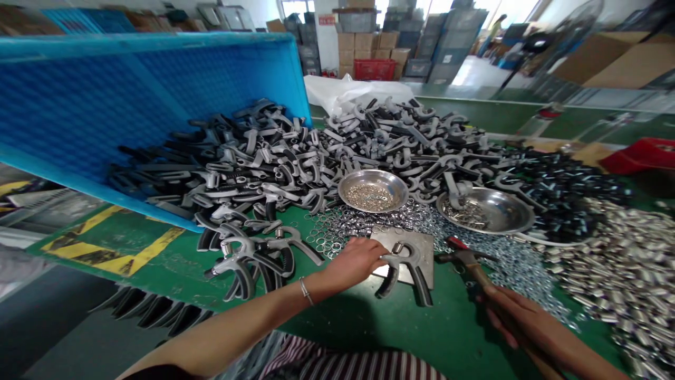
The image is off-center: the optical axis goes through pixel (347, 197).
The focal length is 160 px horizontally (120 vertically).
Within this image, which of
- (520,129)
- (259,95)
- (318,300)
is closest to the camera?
(318,300)

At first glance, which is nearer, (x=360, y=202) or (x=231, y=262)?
(x=231, y=262)

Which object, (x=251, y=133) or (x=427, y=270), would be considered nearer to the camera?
(x=427, y=270)

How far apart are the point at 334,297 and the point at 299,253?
5.43 inches

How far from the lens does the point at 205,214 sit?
41.3 centimetres

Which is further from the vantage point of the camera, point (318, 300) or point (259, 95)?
point (259, 95)

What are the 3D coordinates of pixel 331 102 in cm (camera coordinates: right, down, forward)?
(-8.1, -62.4, 81.4)

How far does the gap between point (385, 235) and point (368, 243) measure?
0.087 metres

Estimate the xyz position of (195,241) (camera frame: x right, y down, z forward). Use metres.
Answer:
(-0.379, 0.150, 0.410)

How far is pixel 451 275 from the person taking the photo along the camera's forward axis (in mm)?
356

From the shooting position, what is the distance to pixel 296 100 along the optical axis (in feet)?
1.868

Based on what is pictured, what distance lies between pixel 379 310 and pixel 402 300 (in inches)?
2.01

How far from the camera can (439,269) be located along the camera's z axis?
365mm

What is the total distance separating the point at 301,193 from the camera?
508 millimetres

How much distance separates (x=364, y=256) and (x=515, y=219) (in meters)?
0.365

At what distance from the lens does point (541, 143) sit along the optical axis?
0.711 metres

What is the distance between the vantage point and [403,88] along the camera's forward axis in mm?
843

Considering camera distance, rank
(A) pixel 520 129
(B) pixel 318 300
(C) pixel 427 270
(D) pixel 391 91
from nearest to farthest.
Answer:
1. (B) pixel 318 300
2. (C) pixel 427 270
3. (A) pixel 520 129
4. (D) pixel 391 91

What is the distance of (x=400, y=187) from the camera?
1.514 feet

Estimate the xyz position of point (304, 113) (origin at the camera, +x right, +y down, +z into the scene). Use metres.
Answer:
(-0.159, -0.409, 0.606)

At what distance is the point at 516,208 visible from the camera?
38.6cm

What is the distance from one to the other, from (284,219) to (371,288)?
306mm

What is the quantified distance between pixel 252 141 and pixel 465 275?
0.705 m
